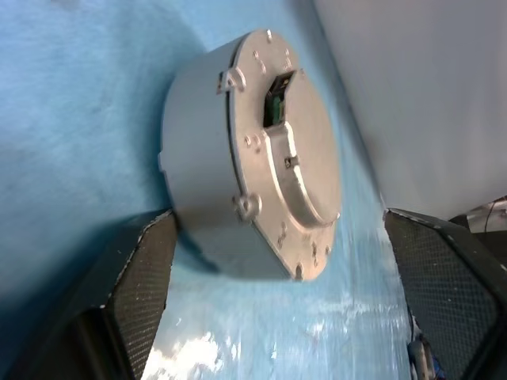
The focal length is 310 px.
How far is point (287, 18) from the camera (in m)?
0.26
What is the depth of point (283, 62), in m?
0.12
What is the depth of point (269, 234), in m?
0.09
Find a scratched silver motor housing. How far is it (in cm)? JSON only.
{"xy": [254, 185], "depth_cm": 8.8}
